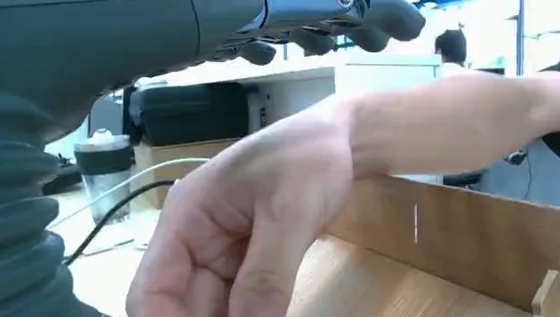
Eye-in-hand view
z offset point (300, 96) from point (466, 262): 0.555 m
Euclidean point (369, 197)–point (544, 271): 0.123 m
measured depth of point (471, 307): 0.216 m
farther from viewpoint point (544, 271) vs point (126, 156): Point (126, 156)
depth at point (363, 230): 0.297 m
